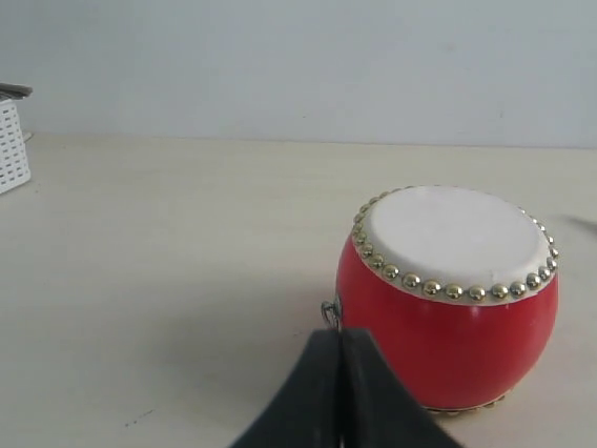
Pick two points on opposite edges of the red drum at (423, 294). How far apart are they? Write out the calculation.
Actual size ~ 13.0 cm
Opposite edges: (336, 282), (554, 314)
Size in the image = sqrt((554 - 336)**2 + (314 - 282)**2) = 220 px
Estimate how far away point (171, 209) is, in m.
0.522
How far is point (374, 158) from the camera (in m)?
0.647
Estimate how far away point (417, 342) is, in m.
0.285
